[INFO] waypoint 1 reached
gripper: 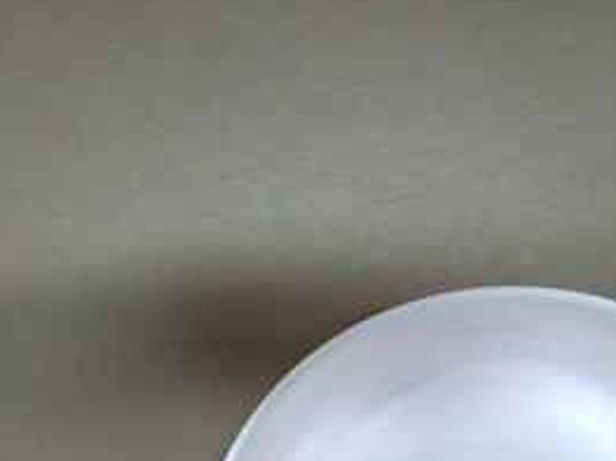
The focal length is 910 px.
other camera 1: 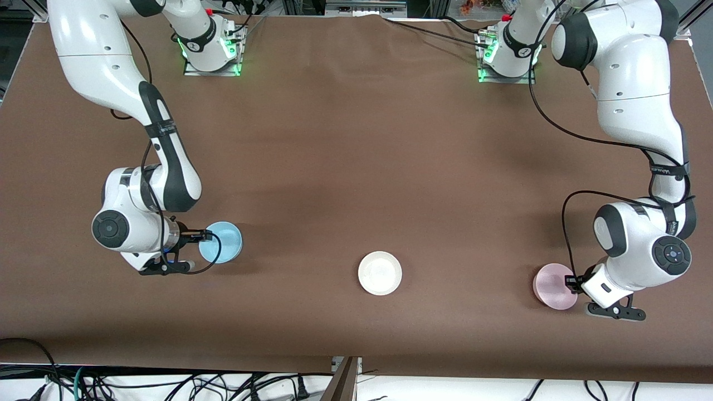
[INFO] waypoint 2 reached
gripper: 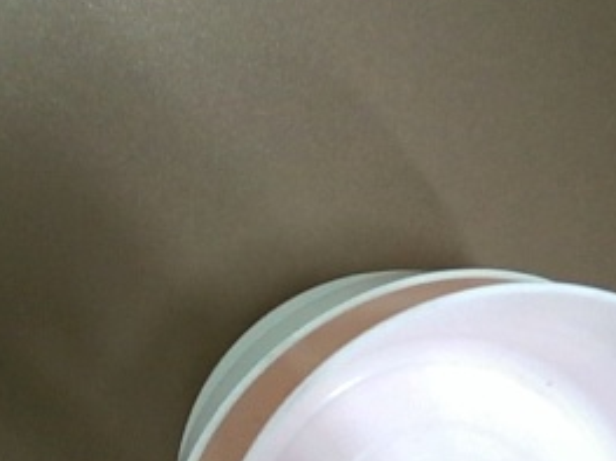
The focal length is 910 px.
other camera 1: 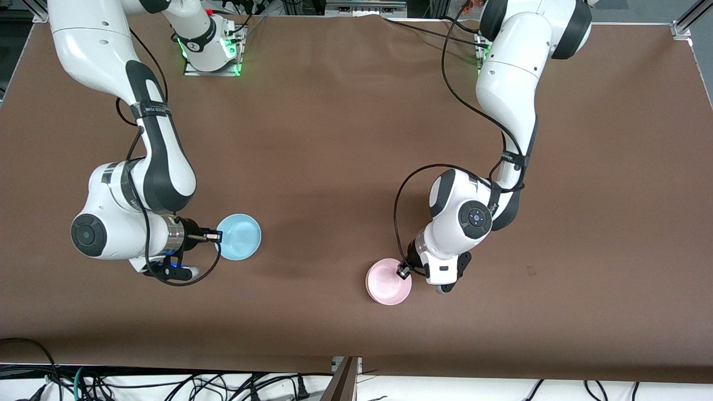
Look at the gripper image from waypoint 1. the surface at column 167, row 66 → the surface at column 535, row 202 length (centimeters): 7.9
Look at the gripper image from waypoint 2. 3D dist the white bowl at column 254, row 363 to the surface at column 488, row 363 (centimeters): 4.9
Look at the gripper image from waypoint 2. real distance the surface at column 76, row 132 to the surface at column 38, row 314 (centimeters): 4.0
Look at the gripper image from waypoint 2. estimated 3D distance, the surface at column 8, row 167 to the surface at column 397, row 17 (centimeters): 8.9
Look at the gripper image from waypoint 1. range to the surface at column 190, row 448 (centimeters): 18.3
